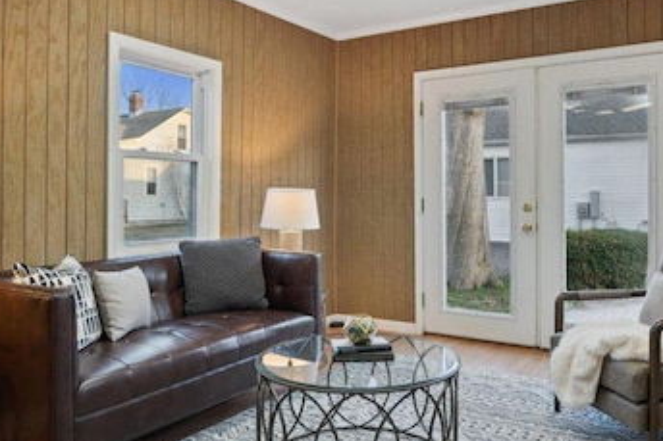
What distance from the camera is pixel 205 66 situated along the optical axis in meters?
4.00

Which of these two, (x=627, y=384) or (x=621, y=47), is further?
(x=621, y=47)

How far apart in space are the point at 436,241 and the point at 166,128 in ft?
7.29

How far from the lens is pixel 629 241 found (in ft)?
12.8

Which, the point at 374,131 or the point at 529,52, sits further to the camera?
the point at 374,131

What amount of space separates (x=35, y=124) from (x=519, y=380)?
9.99ft

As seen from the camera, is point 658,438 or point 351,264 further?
point 351,264

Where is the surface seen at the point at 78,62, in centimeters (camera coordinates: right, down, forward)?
(-135, -85, 327)

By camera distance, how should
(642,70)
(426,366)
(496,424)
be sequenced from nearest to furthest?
(426,366) → (496,424) → (642,70)

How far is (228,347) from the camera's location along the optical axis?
2.96 m

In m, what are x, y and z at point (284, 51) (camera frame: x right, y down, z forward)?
(-0.36, -1.33, 4.67)

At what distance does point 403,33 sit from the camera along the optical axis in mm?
4848

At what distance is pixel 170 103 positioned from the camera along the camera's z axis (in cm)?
390

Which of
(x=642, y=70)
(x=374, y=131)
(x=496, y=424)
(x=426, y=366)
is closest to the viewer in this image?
(x=426, y=366)

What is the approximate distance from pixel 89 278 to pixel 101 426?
79 cm

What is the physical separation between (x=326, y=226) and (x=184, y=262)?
183 cm

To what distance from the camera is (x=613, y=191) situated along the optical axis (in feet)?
12.9

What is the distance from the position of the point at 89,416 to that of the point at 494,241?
10.2 feet

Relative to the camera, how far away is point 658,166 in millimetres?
3765

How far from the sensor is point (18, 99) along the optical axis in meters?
3.00

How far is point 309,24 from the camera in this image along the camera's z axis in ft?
16.0

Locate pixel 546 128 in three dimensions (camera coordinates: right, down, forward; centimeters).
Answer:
(155, -67, 418)

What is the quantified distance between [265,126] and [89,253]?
1.66 meters
